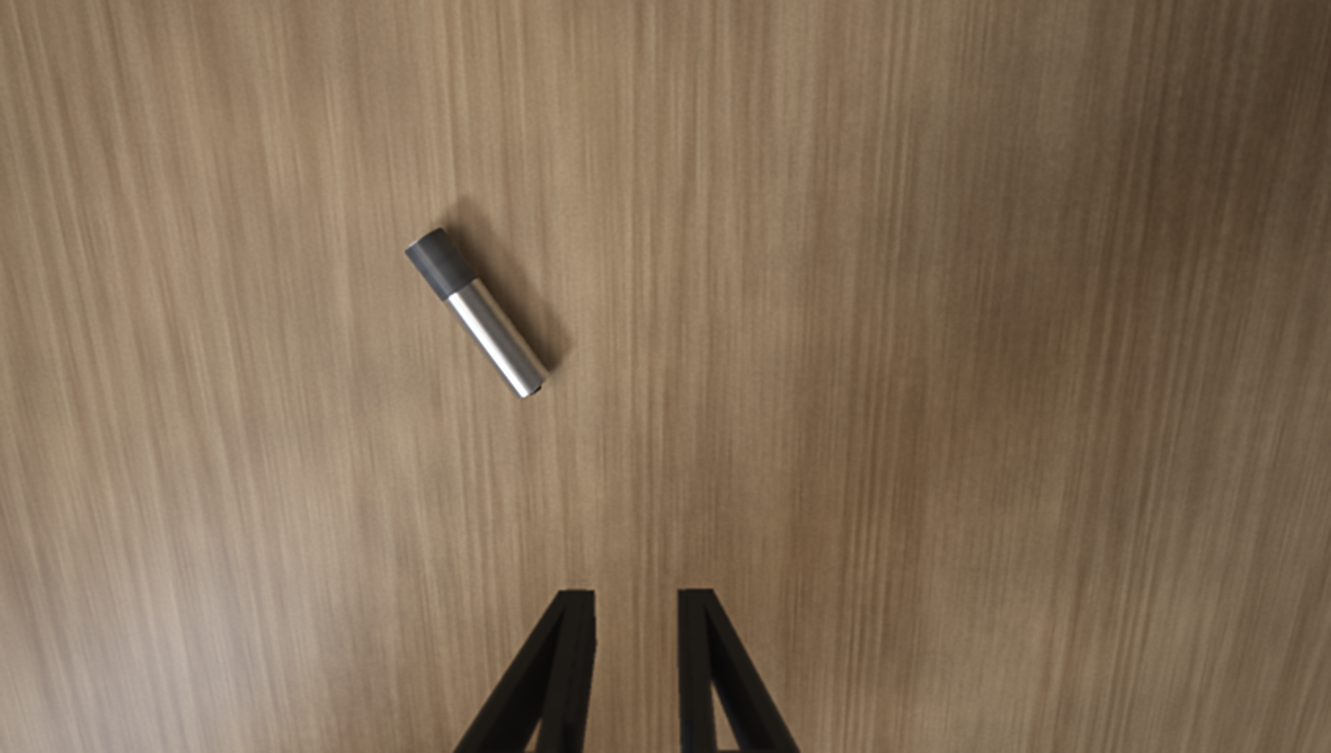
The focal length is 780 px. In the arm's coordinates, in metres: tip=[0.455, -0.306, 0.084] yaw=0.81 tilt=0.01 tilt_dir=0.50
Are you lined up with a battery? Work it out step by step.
Battery: at (477, 312)
Spot straight below the gripper: (644, 377)
Error right in the image ≈ -0.038 m
Error up in the image ≈ 0.019 m
Image right, in the arm's axes = (cos(yaw), sin(yaw)) = (cos(0.81), sin(0.81)) = (0.689, 0.724)
Image up, in the arm's axes = (-sin(yaw), cos(yaw)) = (-0.724, 0.689)
Move = error right × image right + error up × image up = -0.038 × (0.689, 0.724) + 0.019 × (-0.724, 0.689) = (-0.040, -0.014) m
Target = tip + move = (0.455, -0.306) + (-0.040, -0.014) = (0.415, -0.320) m
Distance to move = √((-0.040)² + (-0.014)²) = 0.042 m
Lined up (within 0.02 m)? 0.042 ≥ 0.02, so no
